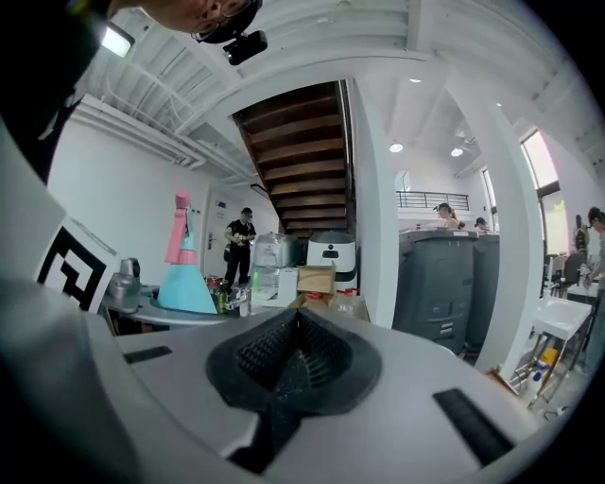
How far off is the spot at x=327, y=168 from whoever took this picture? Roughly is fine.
68 in
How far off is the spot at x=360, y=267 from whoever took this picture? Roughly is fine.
63 in
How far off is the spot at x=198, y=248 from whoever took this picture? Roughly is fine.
90 in
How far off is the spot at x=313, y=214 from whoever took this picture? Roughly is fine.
96 in
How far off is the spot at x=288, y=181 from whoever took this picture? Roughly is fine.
81 in
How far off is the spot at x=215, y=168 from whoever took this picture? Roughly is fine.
97 in
